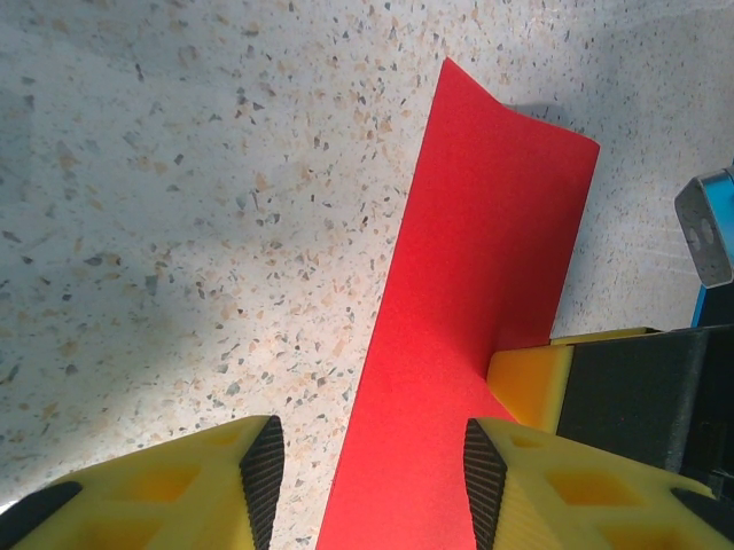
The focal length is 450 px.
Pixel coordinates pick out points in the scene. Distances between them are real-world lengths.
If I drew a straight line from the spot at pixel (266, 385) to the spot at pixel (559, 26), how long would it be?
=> 186 millimeters
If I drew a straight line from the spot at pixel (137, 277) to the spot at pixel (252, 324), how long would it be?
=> 31 millimeters
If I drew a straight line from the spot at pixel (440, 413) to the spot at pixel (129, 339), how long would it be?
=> 125 millimeters
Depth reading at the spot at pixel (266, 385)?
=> 122 millimeters
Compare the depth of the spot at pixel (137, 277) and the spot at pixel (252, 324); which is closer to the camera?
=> the spot at pixel (137, 277)
